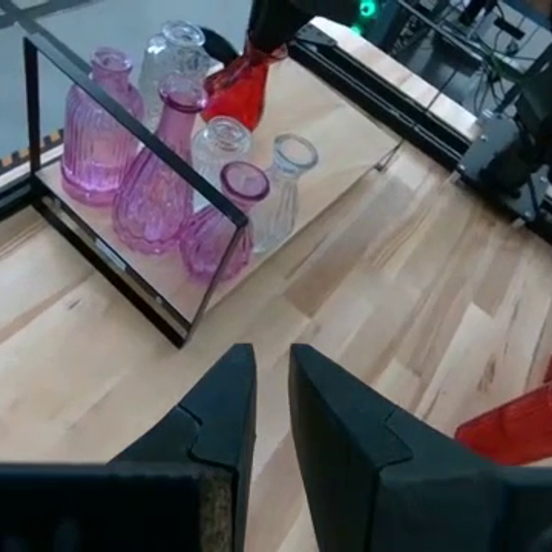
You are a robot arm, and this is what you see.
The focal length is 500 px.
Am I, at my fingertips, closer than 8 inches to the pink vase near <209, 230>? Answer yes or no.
No.
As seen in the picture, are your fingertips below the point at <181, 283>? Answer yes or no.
Yes.
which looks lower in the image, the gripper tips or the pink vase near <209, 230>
The gripper tips.
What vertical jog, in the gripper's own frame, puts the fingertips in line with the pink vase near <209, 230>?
Down: 1.5 inches.
